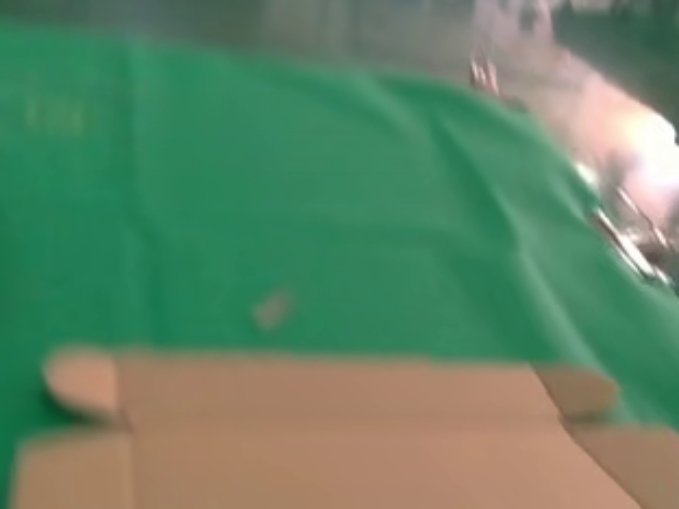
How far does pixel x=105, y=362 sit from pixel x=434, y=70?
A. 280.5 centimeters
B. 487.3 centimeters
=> A
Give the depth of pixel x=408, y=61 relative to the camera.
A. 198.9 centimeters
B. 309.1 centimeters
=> B
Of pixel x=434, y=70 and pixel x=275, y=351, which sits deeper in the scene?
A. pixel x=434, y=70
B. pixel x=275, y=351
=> A
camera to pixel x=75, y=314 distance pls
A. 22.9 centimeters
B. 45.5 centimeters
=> B
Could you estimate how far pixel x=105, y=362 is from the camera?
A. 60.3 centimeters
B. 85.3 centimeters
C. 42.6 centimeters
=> C
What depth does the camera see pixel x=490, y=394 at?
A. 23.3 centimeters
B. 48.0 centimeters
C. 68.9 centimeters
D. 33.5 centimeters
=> B
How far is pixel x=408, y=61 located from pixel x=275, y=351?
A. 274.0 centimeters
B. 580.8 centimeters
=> A
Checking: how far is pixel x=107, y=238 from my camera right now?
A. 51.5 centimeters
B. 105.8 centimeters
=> A
